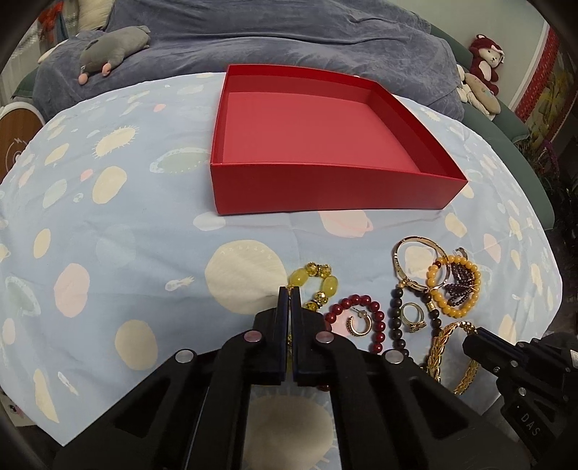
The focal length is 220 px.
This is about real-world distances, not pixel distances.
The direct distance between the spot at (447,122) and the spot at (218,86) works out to 0.549 meters.
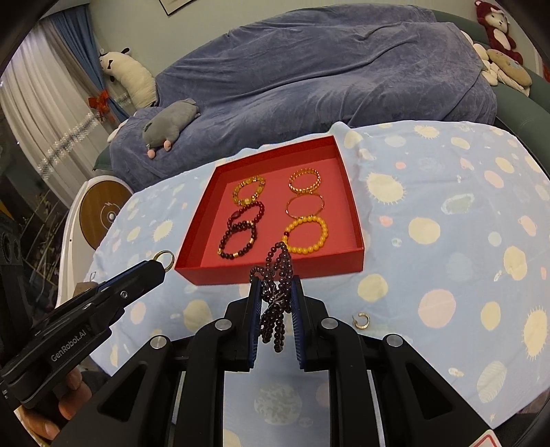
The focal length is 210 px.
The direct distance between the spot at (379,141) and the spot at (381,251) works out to 0.261 meters.
